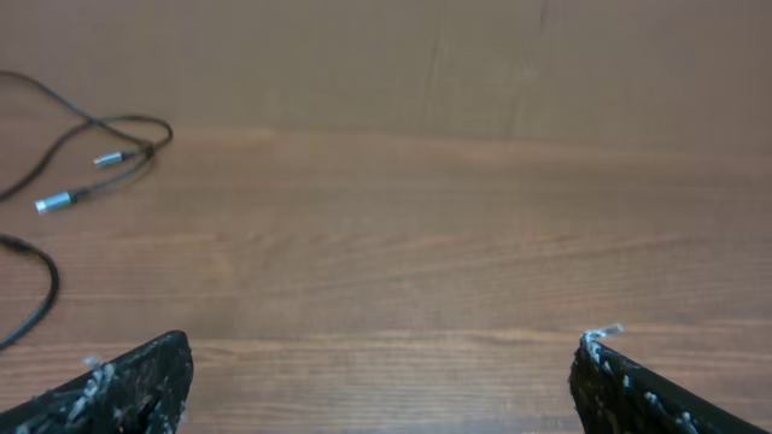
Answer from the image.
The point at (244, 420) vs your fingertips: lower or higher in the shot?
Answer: In the shot, the point at (244, 420) appears lower than the fingertips.
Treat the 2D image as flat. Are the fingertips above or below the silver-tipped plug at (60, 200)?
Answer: The fingertips appear below the silver-tipped plug at (60, 200) in the 2D image.
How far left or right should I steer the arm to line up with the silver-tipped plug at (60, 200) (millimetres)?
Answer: Looks like 321 mm left.
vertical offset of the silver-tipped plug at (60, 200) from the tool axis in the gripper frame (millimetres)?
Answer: Move 80 mm down.
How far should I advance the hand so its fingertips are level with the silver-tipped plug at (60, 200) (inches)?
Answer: The silver-tipped plug at (60, 200) is 10.9 in ahead.
